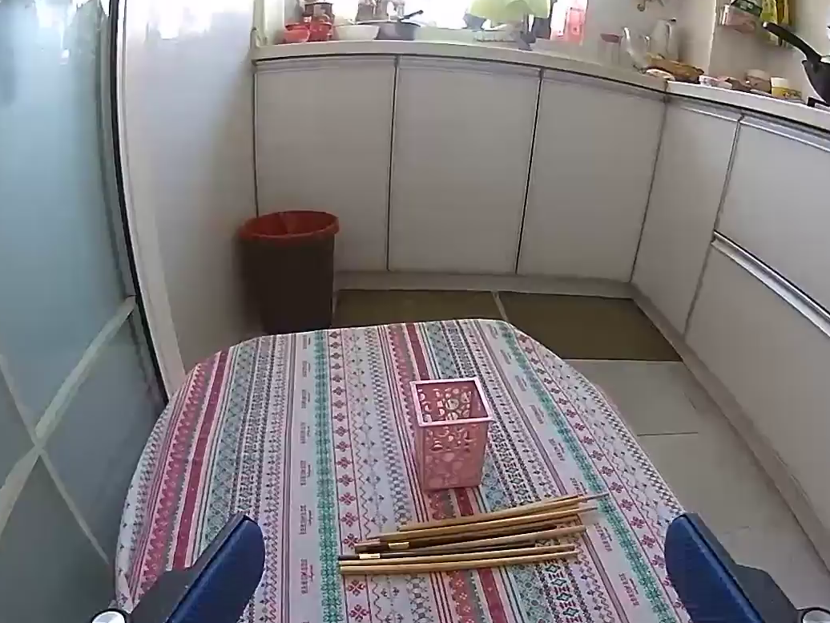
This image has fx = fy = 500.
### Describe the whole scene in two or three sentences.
A table covered with a striped, patterned cloth stands in a kitchen, with a pink perforated holder and a bunch of chopsticks lying on it. Behind it are white cabinets with a cluttered countertop, and a dark bin with a red rim stands on the floor. Two dark blue gripper parts reach in at the lower left and lower right.

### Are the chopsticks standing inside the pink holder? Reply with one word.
No

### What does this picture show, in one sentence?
It shows a kitchen table with chopsticks lying next to a pink perforated holder, seen between two dark blue gripper parts.

### Test: the pink perforated square holder near column 450, row 441 width greater than 30 mm?
yep

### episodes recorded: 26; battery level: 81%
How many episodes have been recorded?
26 episodes have been recorded.

